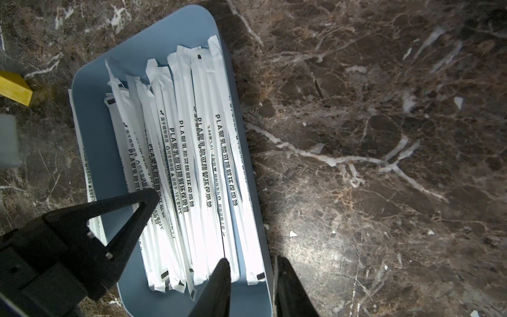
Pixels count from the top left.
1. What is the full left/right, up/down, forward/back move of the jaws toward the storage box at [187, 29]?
60 mm to the left, 117 mm up, 135 mm forward
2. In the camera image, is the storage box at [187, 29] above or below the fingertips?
above
